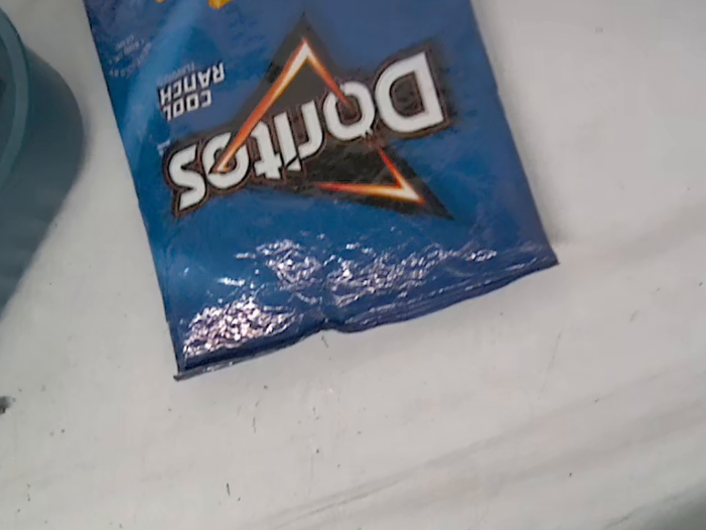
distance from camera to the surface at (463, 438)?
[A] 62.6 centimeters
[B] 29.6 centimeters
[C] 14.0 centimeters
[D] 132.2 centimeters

B

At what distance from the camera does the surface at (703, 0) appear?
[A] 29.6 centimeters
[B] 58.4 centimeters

A

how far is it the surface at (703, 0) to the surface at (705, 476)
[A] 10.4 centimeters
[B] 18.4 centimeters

B

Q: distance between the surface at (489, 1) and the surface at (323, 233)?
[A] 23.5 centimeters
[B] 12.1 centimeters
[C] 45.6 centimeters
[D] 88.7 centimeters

B

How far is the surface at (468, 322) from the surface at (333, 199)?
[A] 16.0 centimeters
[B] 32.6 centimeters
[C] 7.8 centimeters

C

